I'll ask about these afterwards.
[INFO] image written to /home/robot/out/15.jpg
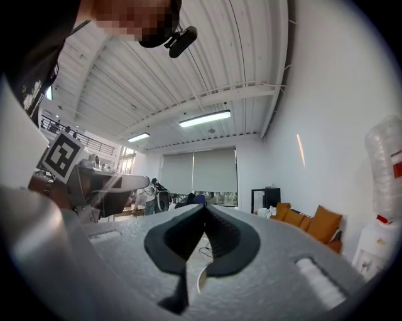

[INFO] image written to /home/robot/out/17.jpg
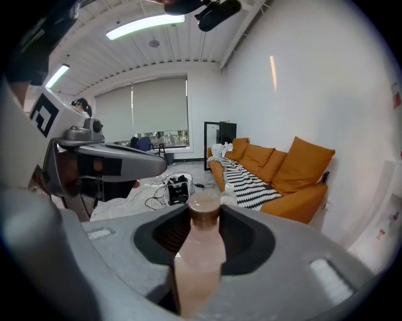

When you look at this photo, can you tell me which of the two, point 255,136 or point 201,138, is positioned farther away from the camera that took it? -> point 201,138
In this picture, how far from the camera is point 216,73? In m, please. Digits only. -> 2.30
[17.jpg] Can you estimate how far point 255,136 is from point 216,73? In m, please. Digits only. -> 2.44
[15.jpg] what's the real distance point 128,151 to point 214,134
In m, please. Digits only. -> 5.63
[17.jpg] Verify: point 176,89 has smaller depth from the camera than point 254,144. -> no
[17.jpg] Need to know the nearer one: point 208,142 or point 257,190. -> point 257,190
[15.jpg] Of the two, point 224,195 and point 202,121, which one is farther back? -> point 224,195
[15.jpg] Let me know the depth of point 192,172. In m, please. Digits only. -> 3.97
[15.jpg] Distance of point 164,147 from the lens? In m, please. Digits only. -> 4.64
